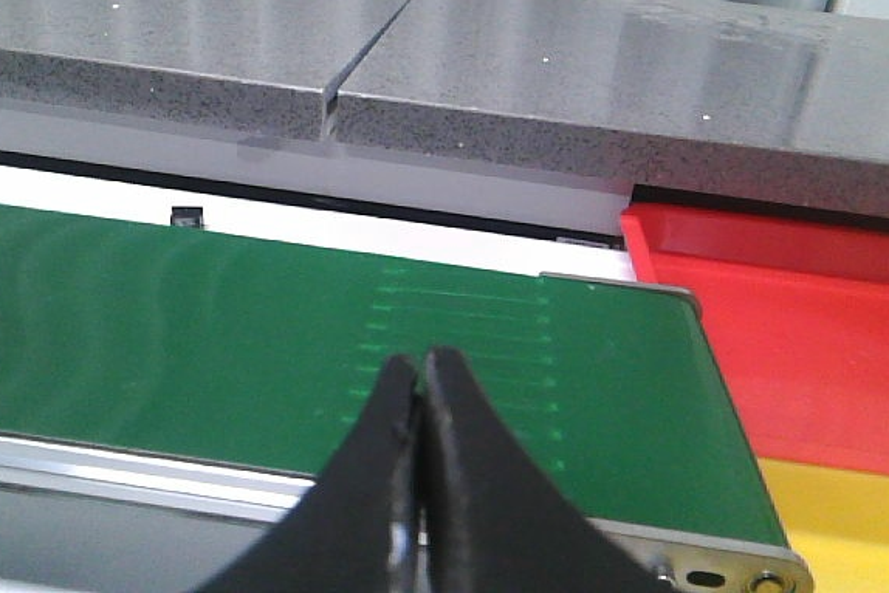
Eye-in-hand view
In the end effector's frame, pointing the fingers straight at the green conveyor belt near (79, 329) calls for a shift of 5 inches left and 3 inches down.
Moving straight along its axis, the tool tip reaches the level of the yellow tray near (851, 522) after 6 inches.
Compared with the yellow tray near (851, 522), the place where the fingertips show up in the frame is higher.
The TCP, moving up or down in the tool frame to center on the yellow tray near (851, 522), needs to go 7 inches down.
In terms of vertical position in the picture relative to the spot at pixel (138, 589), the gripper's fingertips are further up.
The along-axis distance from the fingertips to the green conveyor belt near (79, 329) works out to 7 inches.
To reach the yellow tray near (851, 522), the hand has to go right.
